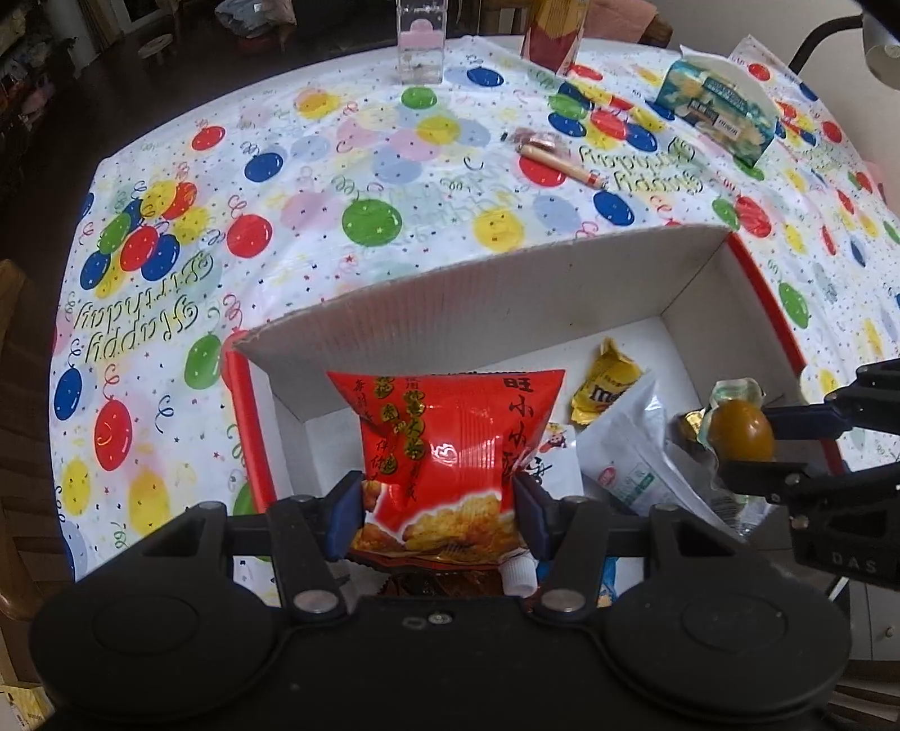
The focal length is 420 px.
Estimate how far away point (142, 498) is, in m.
0.22
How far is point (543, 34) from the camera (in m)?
0.35
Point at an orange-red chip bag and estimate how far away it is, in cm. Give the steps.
Position in the image: (445, 442)
Edge pixels: (446, 375), (448, 563)
Size in pixels = sqrt((448 - 446)^2 + (563 - 375)^2) = 188 px
Actual size ≈ 6.6 cm
Depth = focal length * actual size / size in pixels = 420 * 6.6 / 188 = 14.7 cm
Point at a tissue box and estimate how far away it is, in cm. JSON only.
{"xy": [707, 92], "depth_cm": 34.1}
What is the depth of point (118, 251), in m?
0.29
